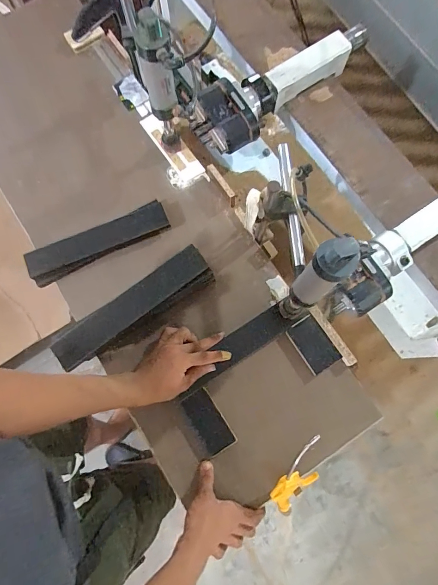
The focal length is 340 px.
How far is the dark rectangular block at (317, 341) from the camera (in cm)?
64.1
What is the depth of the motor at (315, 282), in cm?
51.2
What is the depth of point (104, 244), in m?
0.669
